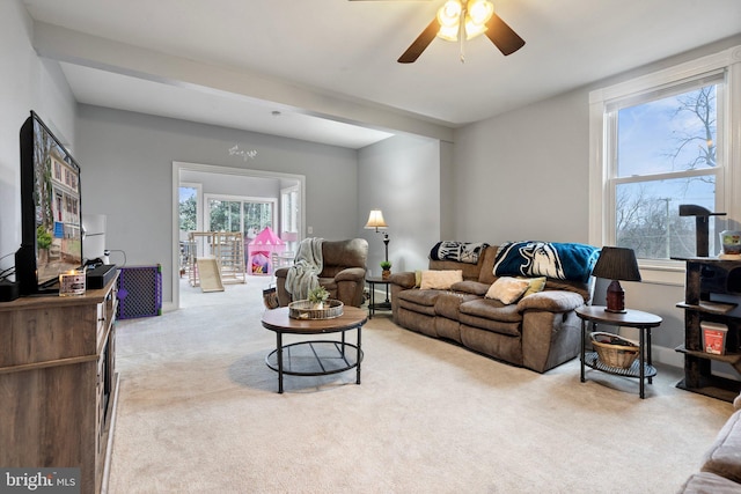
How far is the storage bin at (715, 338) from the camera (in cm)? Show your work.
Edges: (714, 322), (714, 354)
Physical size: about 21.8 cm
Apparent size = 354 - 322 = 32 px
Focal length: about 360 px
Depth = focal length * physical size / apparent size = 360 * 21.8 / 32 = 245.2 cm
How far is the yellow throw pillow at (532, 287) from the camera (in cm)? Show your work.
Edges: (521, 298), (546, 278)
Physical size: about 28.6 cm
Apparent size = sqrt((546 - 521)^2 + (298 - 278)^2) = 32 px
Depth = focal length * physical size / apparent size = 360 * 28.6 / 32 = 321.8 cm
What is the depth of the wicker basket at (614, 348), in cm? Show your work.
Edges: (591, 342), (638, 354)
Physical size: about 35.8 cm
Apparent size = sqrt((638 - 591)^2 + (354 - 342)^2) = 49 px
Depth = focal length * physical size / apparent size = 360 * 35.8 / 49 = 263.0 cm
